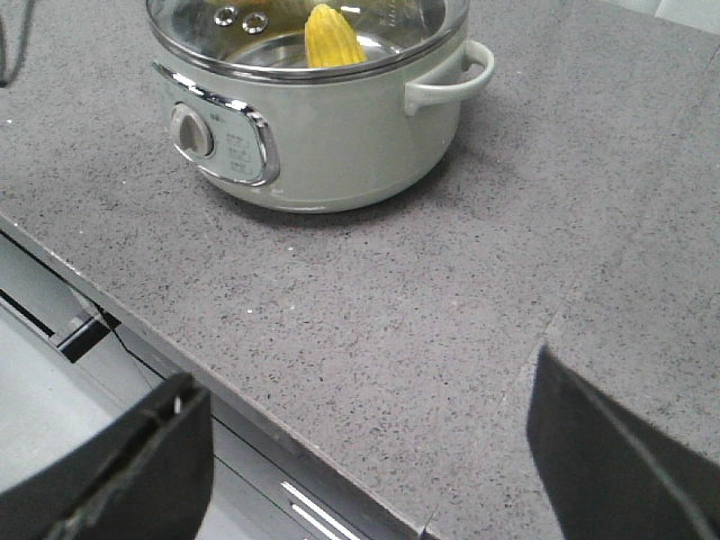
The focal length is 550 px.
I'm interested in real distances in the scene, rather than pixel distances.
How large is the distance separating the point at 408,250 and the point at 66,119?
1.182 ft

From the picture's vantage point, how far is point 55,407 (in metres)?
1.178

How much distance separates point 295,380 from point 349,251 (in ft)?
0.376

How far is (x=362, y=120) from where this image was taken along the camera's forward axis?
367 mm

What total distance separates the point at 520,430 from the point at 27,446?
1135 millimetres

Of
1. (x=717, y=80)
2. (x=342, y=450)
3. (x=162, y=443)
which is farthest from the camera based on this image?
(x=717, y=80)

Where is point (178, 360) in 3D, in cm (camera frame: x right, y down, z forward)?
(-12.5, 7.3, 39.1)

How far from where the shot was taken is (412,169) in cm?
42.5

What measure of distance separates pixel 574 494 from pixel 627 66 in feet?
1.966

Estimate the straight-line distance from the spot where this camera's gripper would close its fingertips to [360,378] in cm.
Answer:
24.9

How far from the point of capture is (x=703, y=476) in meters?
0.072

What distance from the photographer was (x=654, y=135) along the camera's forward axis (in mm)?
515

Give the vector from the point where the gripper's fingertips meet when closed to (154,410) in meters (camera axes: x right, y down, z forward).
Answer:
(-0.037, -0.006, -0.022)

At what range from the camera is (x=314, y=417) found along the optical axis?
344 mm

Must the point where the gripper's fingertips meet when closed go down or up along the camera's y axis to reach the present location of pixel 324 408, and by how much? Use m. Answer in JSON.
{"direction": "down", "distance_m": 0.063}

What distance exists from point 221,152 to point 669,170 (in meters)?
0.379

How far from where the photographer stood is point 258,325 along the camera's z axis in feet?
1.272

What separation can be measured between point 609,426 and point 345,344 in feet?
0.974

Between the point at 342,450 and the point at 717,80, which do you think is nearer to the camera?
the point at 342,450

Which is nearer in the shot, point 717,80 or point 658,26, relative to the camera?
point 717,80

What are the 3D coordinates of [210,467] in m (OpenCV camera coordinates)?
(-0.030, 0.044, 0.116)

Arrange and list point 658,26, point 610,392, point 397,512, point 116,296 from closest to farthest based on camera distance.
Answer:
point 397,512
point 610,392
point 116,296
point 658,26

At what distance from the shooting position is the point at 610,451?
0.083 metres

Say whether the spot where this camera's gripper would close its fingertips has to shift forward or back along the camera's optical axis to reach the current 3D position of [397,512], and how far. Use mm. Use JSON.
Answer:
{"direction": "forward", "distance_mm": 193}

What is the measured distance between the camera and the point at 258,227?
446 mm

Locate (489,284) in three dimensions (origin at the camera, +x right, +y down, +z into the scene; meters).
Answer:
(0.098, 0.020, 0.408)

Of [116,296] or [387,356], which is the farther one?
[116,296]
